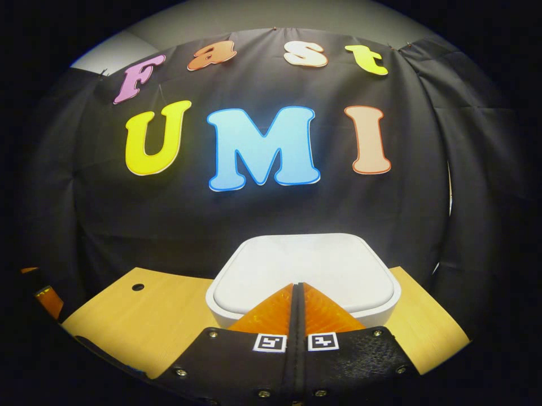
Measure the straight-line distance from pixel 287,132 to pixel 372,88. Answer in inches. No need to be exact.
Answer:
17
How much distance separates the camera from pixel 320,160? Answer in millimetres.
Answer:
530
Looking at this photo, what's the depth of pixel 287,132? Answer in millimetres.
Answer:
512
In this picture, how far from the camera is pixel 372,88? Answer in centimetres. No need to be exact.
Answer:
48
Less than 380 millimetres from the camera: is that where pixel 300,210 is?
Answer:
No
